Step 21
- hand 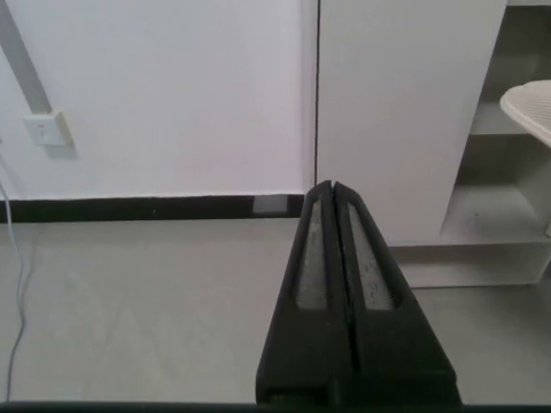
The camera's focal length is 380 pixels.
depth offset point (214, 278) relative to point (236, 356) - 12.2 centimeters.
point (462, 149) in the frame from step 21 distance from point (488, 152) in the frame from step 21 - 30.5 centimeters.
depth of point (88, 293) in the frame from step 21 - 73.3 centimeters.
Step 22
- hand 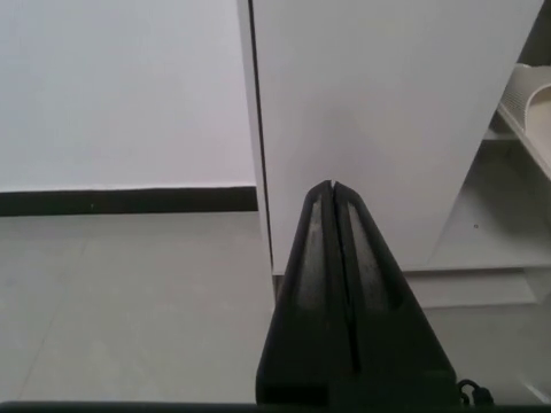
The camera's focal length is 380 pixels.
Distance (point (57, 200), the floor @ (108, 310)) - 23.8 centimeters.
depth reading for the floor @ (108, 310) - 60.6 centimeters.
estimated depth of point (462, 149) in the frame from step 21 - 51.4 centimeters.
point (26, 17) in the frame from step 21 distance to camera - 64.5 centimeters.
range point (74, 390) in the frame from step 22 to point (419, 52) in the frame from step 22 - 60.0 centimeters.
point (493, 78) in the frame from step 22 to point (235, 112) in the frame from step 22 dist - 37.9 centimeters.
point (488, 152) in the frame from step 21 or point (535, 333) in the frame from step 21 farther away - Point (488, 152) in the frame from step 21.
